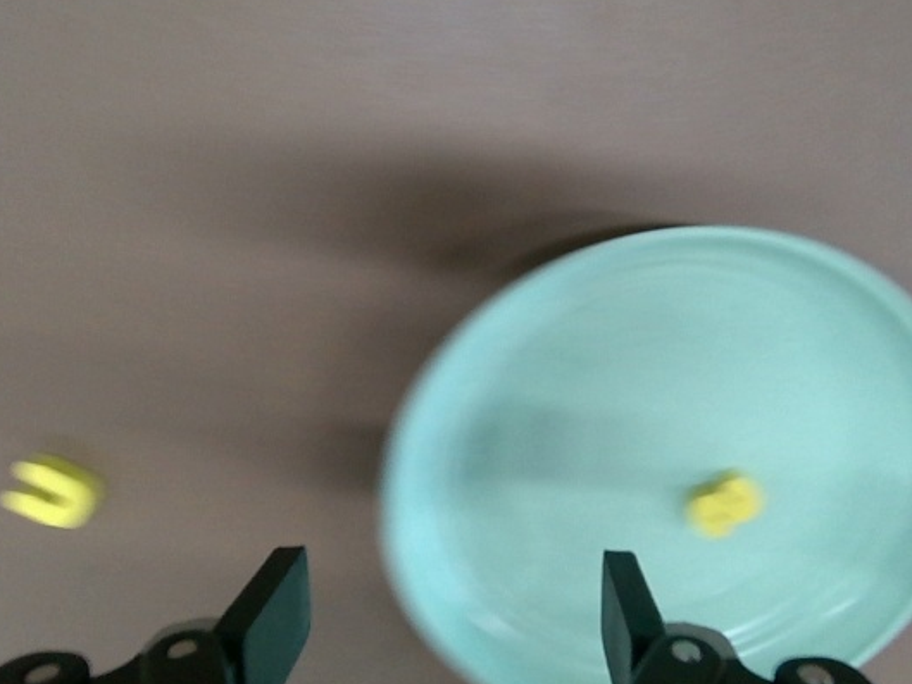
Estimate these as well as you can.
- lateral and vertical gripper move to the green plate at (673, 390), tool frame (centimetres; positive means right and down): (7.2, -3.3)
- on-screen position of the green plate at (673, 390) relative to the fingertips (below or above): above
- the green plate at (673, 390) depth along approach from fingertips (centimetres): 7.7
